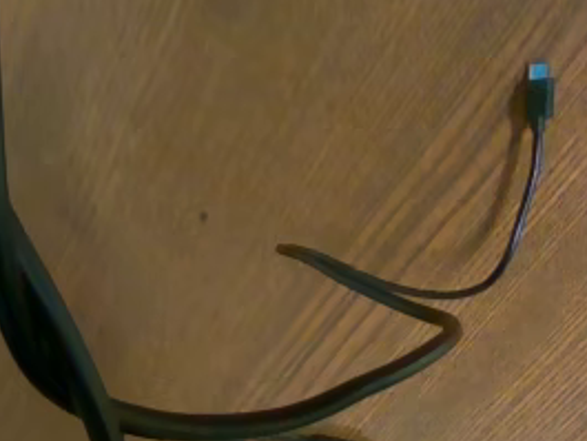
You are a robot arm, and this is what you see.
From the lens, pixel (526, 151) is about 13.2 inches away.
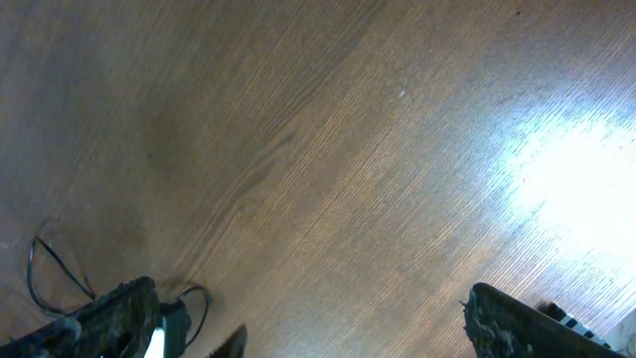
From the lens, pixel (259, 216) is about 14.0 inches away.
